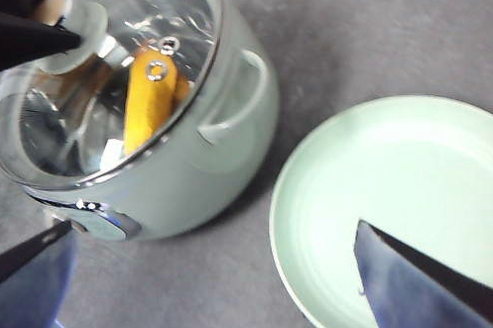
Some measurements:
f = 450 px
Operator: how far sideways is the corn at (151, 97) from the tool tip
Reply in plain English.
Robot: The off-center distance of the corn at (151, 97) from the gripper centerline is 5.9 cm to the left.
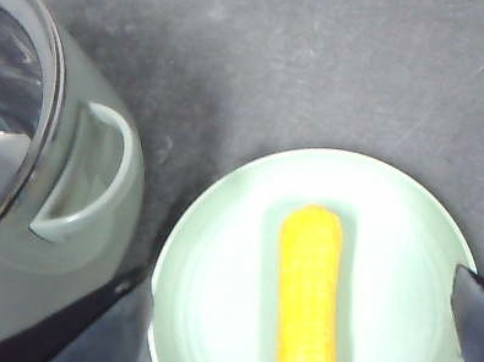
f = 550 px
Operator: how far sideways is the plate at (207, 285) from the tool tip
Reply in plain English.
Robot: The off-center distance of the plate at (207, 285) from the gripper centerline is 6.2 cm to the left.
